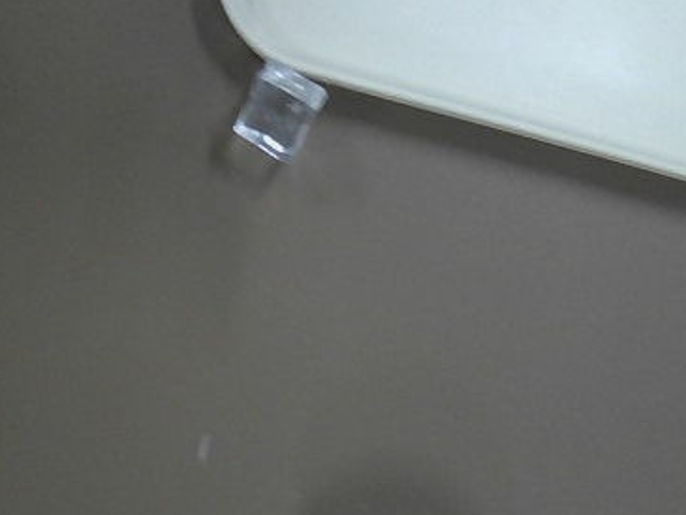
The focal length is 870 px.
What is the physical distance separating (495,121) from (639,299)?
90 millimetres

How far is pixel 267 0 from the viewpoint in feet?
1.112

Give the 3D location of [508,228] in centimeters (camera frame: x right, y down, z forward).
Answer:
(6.4, -1.1, 34.2)

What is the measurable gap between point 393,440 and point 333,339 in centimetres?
4.4

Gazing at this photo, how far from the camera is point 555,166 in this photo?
0.348m

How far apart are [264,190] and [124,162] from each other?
0.052 meters

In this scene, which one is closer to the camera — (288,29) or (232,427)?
(232,427)

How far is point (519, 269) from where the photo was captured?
0.340m

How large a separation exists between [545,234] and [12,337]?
0.204 m

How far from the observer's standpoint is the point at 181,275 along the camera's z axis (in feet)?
1.057

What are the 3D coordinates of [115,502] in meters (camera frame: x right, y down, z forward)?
(-0.082, 0.089, 0.308)

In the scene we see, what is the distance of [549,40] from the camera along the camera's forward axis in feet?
1.159

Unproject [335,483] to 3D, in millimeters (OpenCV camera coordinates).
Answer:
(-3, 84, 319)

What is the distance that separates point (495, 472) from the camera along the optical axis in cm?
32.8

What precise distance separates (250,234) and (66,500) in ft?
0.387

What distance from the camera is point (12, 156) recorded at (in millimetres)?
320

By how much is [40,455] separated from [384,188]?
161 millimetres

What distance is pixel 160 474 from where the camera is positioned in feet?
1.021

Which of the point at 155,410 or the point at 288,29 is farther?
the point at 288,29

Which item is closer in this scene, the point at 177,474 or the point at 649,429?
the point at 177,474

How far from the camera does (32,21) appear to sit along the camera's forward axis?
0.327 m
